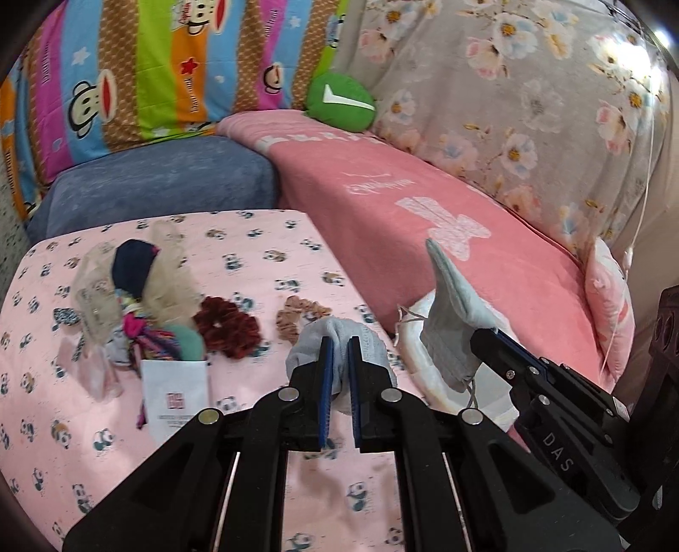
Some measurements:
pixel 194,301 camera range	11.4 in
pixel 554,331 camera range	16.2 in
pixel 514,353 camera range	4.7 in
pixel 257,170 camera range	28.2 in
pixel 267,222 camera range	19.0 in
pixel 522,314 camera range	16.7 in
